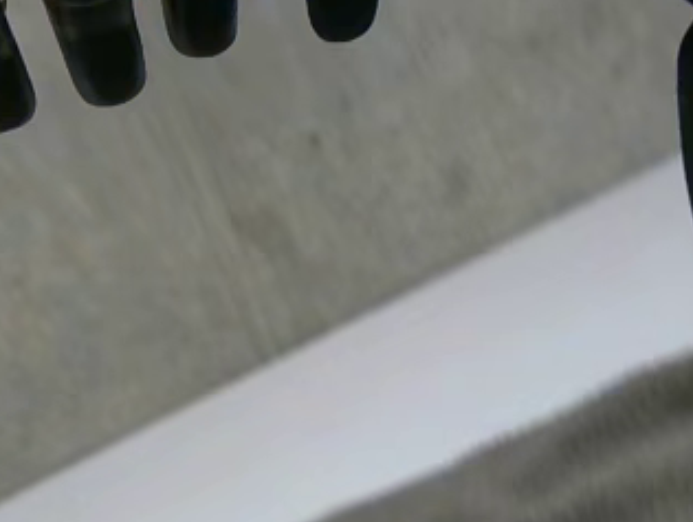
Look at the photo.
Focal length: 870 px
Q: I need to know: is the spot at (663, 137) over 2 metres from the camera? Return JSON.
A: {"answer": false}
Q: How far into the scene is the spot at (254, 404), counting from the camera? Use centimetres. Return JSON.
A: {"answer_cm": 64.5}
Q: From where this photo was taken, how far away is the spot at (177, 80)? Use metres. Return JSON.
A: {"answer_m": 0.660}
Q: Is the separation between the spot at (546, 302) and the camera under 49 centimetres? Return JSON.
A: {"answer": false}
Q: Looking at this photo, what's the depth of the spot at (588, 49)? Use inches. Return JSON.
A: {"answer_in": 32.0}
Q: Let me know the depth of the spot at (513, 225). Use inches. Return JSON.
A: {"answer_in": 31.4}
